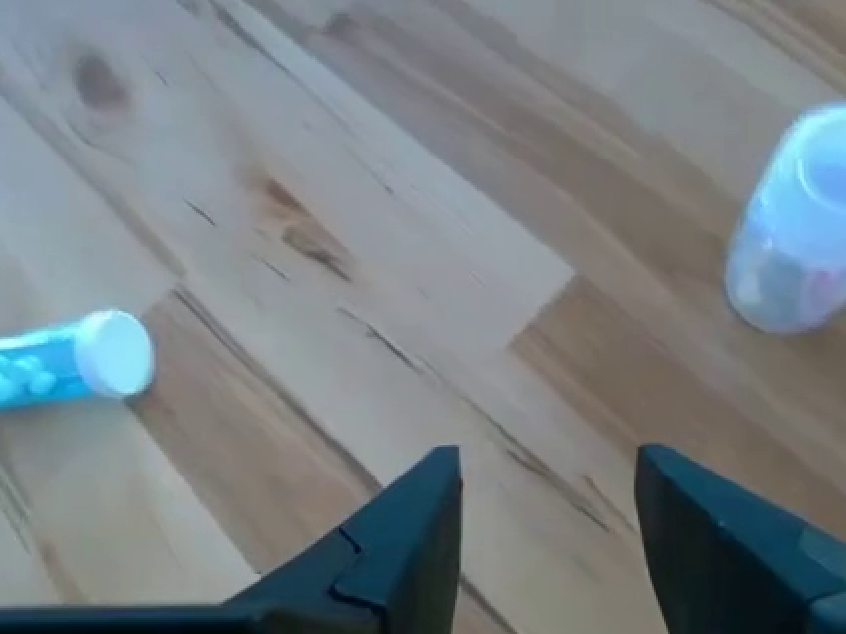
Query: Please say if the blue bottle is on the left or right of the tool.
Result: left
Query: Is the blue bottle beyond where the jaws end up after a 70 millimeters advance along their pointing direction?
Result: yes
